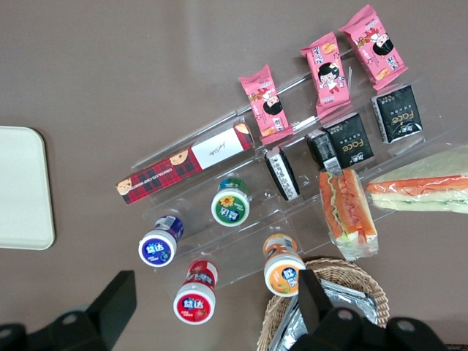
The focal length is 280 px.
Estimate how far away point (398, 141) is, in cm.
43.5
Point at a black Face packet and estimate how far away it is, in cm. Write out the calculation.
Location: (398, 112)
Edges: (390, 90), (404, 137)
Span in pixels = √((404 − 390)² + (137 − 90)²) = 49 px
Actual span ≈ 7.4 cm
Distance from the camera = focal length × actual span ÷ span in pixels = 280 × 7.4 ÷ 49 = 42.3 cm
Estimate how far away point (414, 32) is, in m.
0.50
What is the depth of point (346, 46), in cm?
49.9
